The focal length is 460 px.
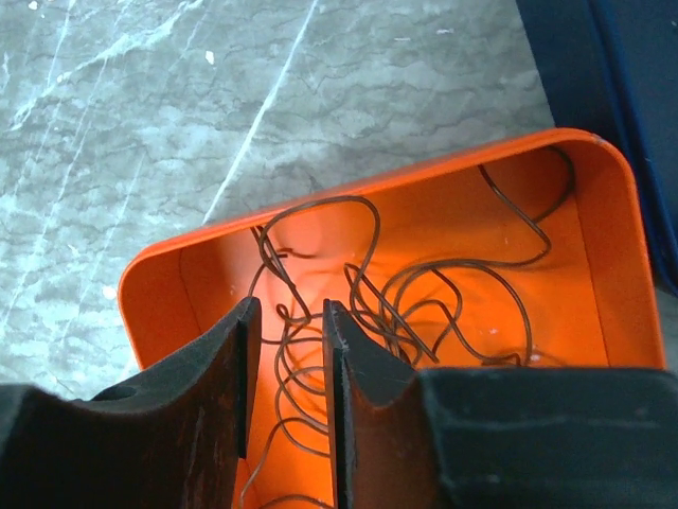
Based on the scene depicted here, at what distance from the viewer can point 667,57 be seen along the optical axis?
186 millimetres

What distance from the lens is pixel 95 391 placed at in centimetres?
25.1

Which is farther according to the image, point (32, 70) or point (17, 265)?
point (17, 265)

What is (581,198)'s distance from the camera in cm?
19.1

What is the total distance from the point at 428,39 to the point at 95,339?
225 mm

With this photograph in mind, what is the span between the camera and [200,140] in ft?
0.703

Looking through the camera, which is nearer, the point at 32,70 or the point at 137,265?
the point at 137,265

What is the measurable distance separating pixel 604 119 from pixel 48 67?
9.53 inches

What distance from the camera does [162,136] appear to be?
21.6cm

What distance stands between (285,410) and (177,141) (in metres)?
0.145

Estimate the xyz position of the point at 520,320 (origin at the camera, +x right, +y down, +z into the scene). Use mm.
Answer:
(81, 30, 212)

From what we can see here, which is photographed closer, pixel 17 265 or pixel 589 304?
pixel 589 304

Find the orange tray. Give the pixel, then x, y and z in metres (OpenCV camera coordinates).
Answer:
(617, 265), at (0.098, 0.004, 0.168)

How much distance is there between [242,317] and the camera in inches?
4.67

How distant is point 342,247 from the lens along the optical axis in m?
0.214

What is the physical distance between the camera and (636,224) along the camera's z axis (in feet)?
0.469

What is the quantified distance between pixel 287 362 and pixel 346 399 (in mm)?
159

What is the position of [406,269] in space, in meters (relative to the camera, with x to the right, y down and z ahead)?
(0.030, 0.007, 0.212)
